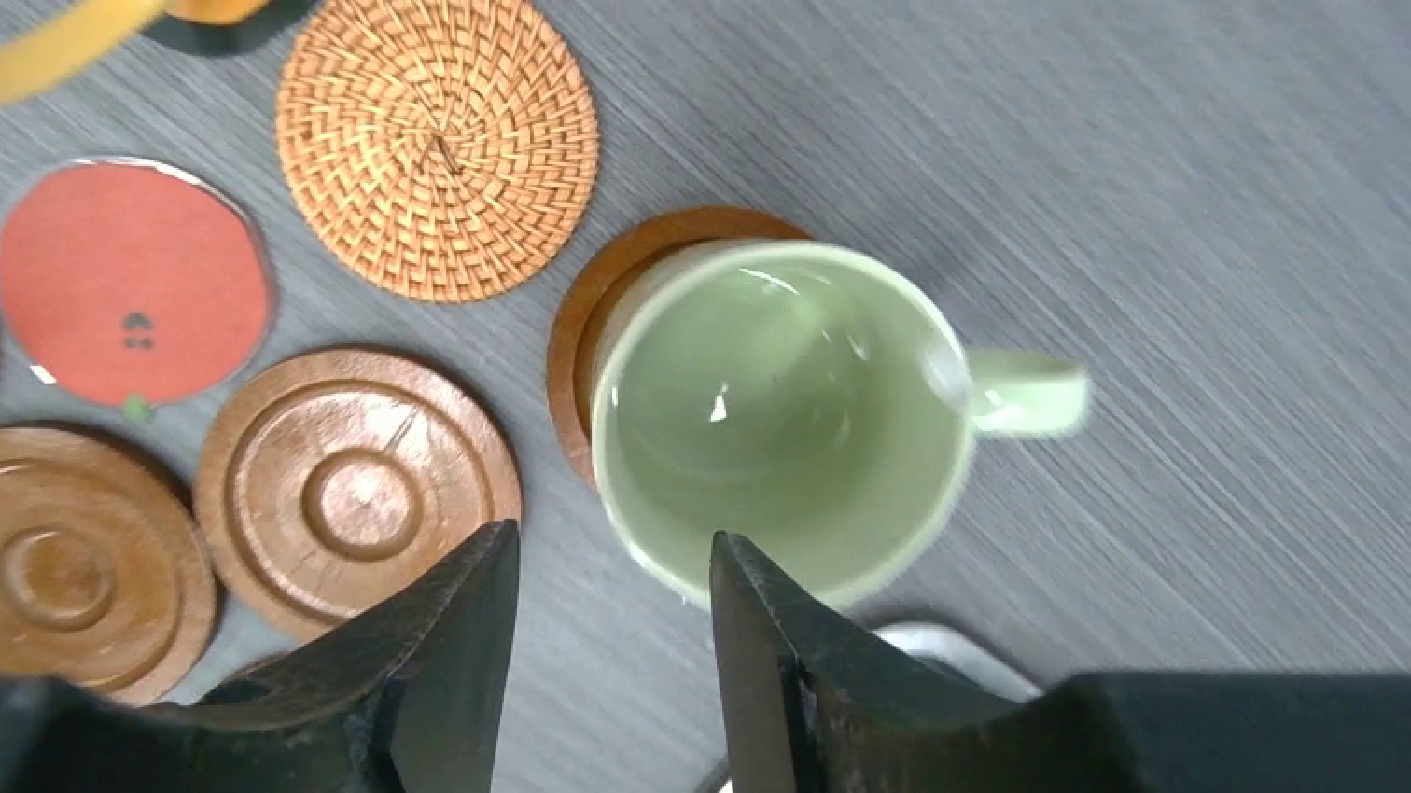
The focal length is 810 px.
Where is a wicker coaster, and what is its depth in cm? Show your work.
Location: (435, 101)
Endpoints: (279, 151), (598, 151)
Size in the image = 598 - 279 = 319 px
Actual size ~ 9.9 cm
Distance = focal length * actual size / size in the image = 810 * 9.9 / 319 = 25.1 cm
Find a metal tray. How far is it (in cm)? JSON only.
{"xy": [941, 644], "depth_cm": 29.9}
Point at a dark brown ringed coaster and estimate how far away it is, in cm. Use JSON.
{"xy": [45, 555], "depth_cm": 27.8}
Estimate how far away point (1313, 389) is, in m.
0.29
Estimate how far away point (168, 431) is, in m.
0.28
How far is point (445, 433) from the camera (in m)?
0.27
